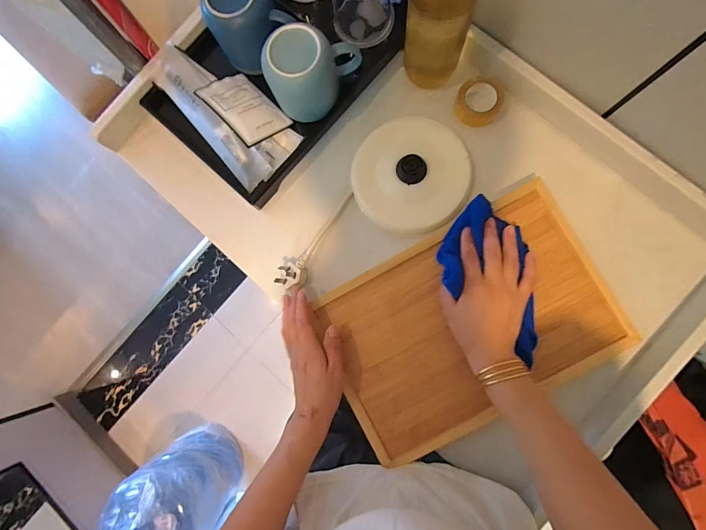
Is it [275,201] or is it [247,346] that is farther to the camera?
[247,346]

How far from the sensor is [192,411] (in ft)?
4.348

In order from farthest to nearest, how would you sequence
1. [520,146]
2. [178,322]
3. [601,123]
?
[178,322] > [520,146] > [601,123]

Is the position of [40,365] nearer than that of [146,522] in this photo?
No

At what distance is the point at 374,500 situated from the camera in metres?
0.353

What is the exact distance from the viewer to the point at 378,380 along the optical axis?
1.366 feet

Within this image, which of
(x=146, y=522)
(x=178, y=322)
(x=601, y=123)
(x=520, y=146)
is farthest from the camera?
(x=178, y=322)

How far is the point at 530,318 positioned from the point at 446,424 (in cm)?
15.6

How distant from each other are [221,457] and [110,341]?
2.308ft

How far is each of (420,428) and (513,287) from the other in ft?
0.641

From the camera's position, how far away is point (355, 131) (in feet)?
1.560

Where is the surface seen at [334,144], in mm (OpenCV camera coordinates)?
(-25, -164, 474)

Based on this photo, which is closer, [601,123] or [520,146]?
[601,123]

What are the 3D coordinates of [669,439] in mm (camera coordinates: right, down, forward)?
(497, 274, 544)

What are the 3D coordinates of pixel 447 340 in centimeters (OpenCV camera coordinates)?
(11.2, 8.9, 41.0)

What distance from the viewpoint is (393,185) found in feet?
1.438

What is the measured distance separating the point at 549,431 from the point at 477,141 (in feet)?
1.139

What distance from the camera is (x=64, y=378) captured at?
144.6 cm

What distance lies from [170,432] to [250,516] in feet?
3.992

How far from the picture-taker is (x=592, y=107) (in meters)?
0.397

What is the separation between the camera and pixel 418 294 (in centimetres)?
41.7

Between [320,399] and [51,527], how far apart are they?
5.549ft

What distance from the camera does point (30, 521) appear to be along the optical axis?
51.83 inches
